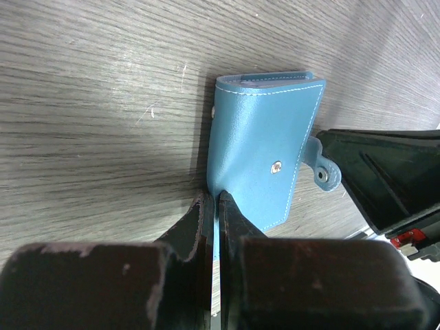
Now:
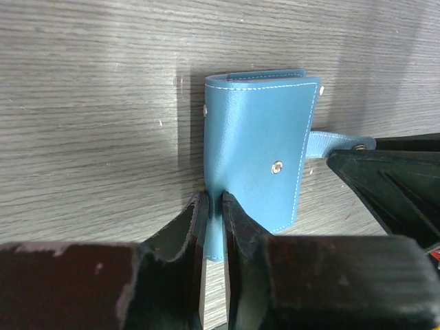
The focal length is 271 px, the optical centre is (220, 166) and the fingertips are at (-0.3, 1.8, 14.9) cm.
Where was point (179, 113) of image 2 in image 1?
[185, 113]
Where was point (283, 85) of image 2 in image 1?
[292, 89]
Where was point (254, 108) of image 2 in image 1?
[261, 113]
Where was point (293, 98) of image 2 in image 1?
[299, 101]
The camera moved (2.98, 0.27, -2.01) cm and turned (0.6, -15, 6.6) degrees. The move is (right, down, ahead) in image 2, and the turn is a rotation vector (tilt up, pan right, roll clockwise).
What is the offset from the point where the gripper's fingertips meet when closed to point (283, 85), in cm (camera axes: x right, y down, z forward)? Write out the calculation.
In image 1: (292, 89)
Lens distortion: small
Corrected for the turn = (292, 89) rotated by (-0.6, 15, -6.6) degrees = (364, 71)
Parallax in x = 364 - 283 = 81 px
Pixels from centre = 364 - 220 = 144 px
Depth = (focal length * move right - pixels from centre * move ahead) / parallax = (271 * 2.98 - 144 * (-2.01)) / 81 = (807.58 - (-289.44)) / 81 = 1097.02 / 81 = 13.5 cm
Right of the camera = (x - centre x) * depth / focal length = (283 - 220) * 13.5 / 271 = 3.1 cm
Down from the camera = (y - centre y) * depth / focal length = (85 - 166) * 13.5 / 271 = -4.0 cm
Offset = (right, down, depth) - fingertips = (3.1, -4.0, 13.5) - (-0.3, 1.8, 14.9) = (3.4, -5.8, -1.4) cm
Between the fingers? no
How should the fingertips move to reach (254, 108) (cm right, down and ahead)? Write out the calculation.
In image 1: (261, 113)
Lens distortion: small
Corrected for the turn = (261, 113) rotated by (-0.6, 15, -6.6) degrees = (331, 103)
Parallax in x = 331 - 254 = 77 px
Pixels from centre = 331 - 220 = 111 px
Depth = (focal length * move right - pixels from centre * move ahead) / parallax = (271 * 2.98 - 111 * (-2.01)) / 77 = (807.58 - (-223.11)) / 77 = 1030.69 / 77 = 13.4 cm
Right of the camera = (x - centre x) * depth / focal length = (254 - 220) * 13.4 / 271 = 1.7 cm
Down from the camera = (y - centre y) * depth / focal length = (108 - 166) * 13.4 / 271 = -2.9 cm
Offset = (right, down, depth) - fingertips = (1.7, -2.9, 13.4) - (-0.3, 1.8, 14.9) = (2.0, -4.7, -1.5) cm
Between the fingers? no
